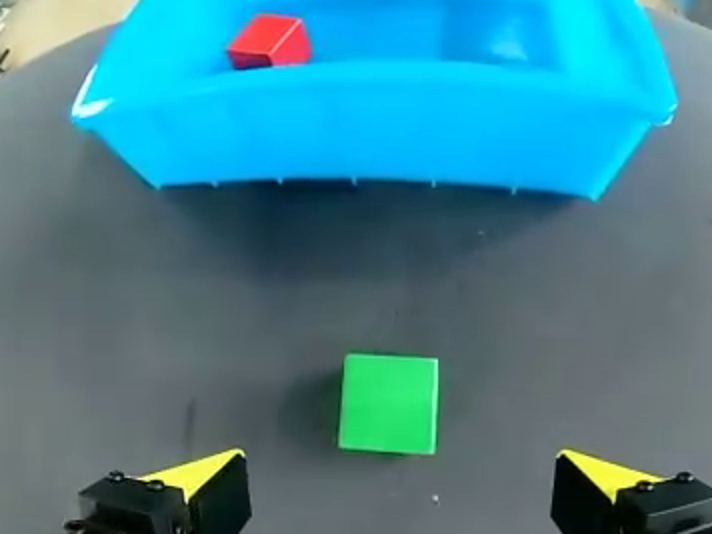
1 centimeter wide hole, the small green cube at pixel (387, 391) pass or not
No
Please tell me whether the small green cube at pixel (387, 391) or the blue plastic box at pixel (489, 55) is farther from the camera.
blue plastic box
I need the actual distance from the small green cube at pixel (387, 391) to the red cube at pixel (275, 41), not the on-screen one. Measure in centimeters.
17.0
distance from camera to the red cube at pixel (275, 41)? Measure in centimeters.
16.6
